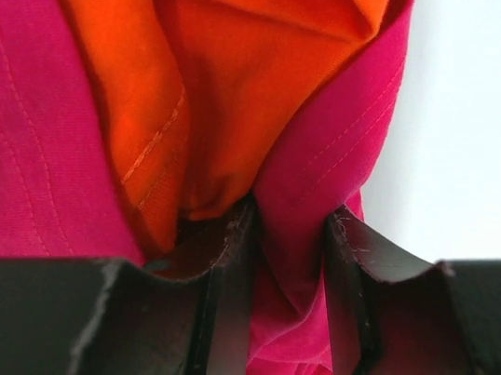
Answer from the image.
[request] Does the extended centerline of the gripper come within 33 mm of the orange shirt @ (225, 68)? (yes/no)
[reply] No.
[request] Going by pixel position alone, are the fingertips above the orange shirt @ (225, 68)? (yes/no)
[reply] No.
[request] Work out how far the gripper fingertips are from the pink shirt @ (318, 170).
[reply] 0.048 m.
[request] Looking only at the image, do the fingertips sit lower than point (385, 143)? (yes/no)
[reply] Yes.
